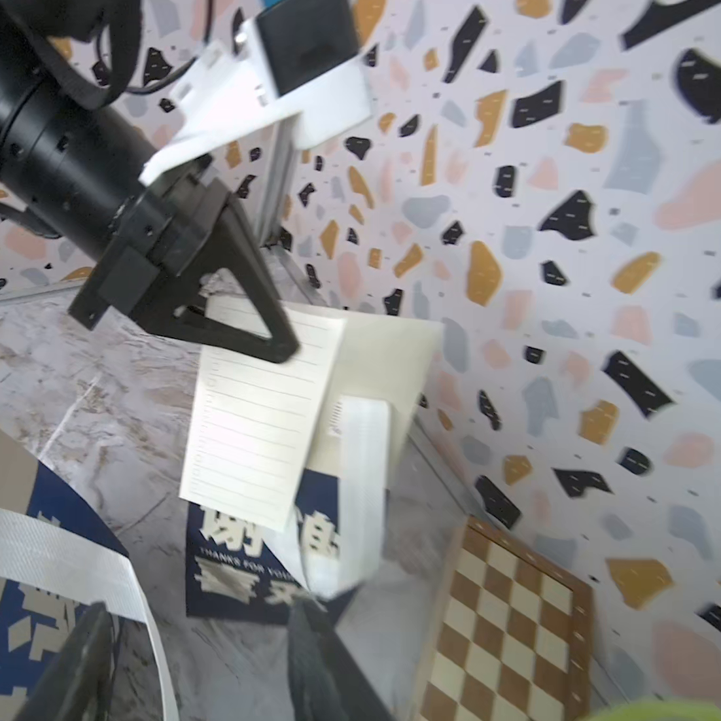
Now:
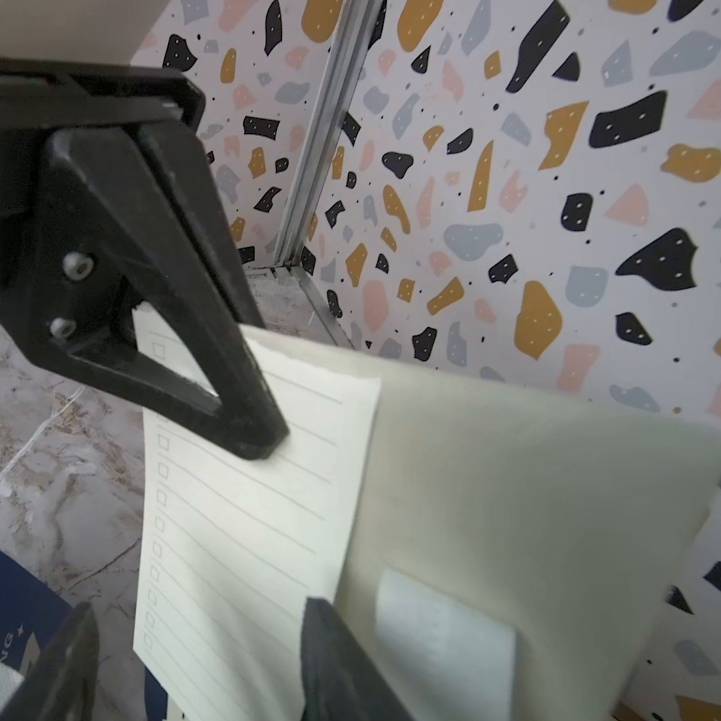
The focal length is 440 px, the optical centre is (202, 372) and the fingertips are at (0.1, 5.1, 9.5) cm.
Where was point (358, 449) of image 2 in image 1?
[333, 347]
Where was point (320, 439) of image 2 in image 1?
[315, 347]
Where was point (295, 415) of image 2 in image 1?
[303, 338]
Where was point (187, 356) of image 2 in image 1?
[251, 317]
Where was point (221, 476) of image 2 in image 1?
[256, 376]
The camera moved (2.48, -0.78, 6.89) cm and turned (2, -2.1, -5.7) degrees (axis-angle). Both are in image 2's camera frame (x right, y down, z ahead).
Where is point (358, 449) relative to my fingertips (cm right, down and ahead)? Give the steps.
Same point in image 1: (333, 347)
Lens distortion: small, but non-square pixels can throw off triangulation
Depth by eye ≈ 9.5 cm
Right of the camera ≈ 3.4 cm
Down from the camera ≈ 1.5 cm
From the fingertips = (right, down, depth) - fingertips = (3.4, 1.5, 9.5) - (0.1, 5.1, 9.5) = (3.3, -3.6, 0.0) cm
Between the fingers? no
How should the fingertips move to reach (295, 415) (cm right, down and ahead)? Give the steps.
Same point in image 1: (303, 338)
Lens distortion: small, but non-square pixels can throw off triangulation
Depth by eye ≈ 10.2 cm
Right of the camera = (x - centre x) * depth / focal length = (295 - 202) * 10.2 / 440 = 2.2 cm
Down from the camera = (y - centre y) * depth / focal length = (415 - 372) * 10.2 / 440 = 1.0 cm
From the fingertips = (right, down, depth) - fingertips = (2.2, 1.0, 10.2) - (0.1, 5.1, 9.5) = (2.1, -4.1, 0.7) cm
Between the fingers? no
